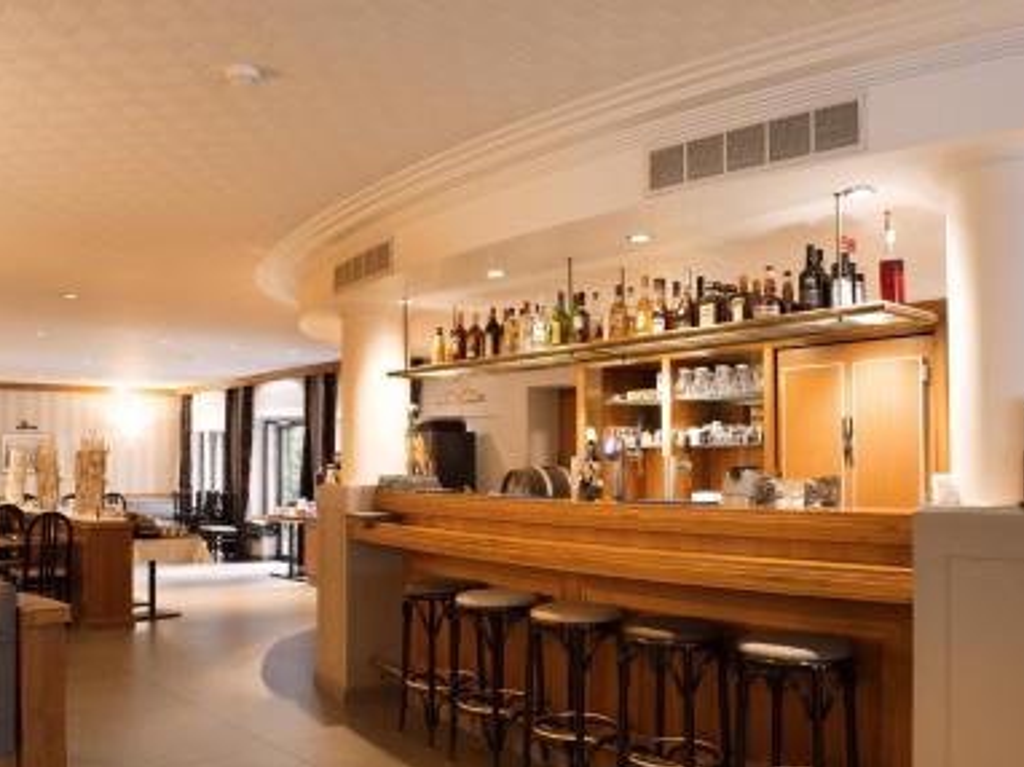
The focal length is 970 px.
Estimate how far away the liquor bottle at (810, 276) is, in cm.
407.0
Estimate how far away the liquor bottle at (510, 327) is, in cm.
566.0
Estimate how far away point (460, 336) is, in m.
6.127
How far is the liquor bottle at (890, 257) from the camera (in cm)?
391.6
